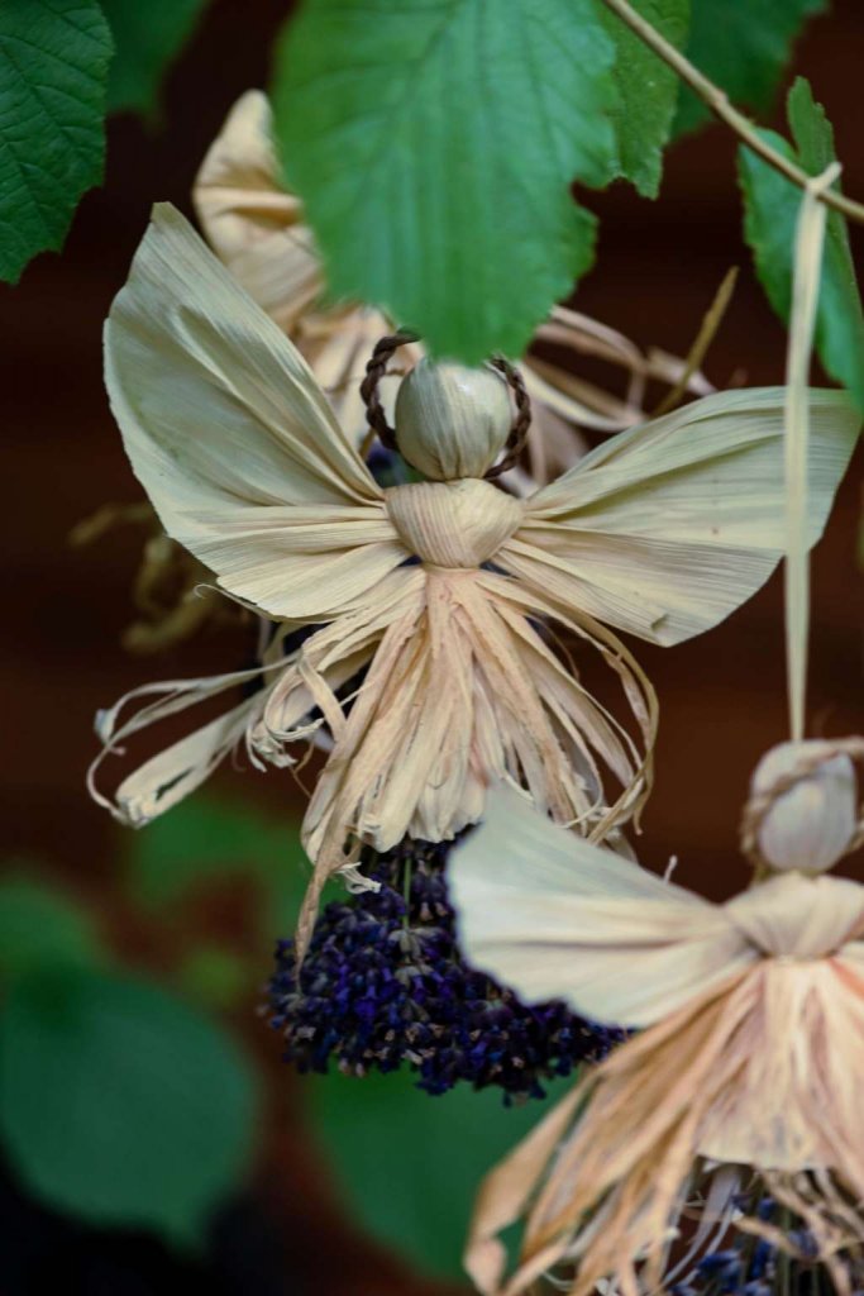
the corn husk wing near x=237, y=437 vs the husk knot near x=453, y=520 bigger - the corn husk wing
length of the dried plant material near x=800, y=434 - 0.094 m
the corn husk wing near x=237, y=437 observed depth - 0.518 m
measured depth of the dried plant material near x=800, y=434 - 0.449 m
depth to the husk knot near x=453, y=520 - 0.514 m
